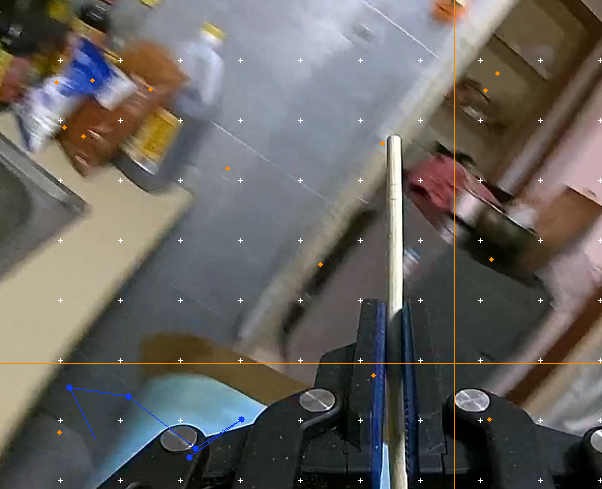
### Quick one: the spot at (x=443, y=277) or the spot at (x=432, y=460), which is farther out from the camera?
It's the spot at (x=443, y=277).

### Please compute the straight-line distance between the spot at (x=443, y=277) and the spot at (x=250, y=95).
It's about 77 cm.

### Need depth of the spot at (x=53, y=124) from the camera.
53 cm.

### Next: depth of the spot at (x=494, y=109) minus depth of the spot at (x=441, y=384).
185 cm behind.

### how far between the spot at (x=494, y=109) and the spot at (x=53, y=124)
Looks like 197 cm.

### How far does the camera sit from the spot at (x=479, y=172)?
It's roughly 200 cm from the lens.

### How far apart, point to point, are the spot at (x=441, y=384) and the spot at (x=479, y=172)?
My estimate is 212 cm.

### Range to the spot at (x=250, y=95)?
I'd say 68 cm.

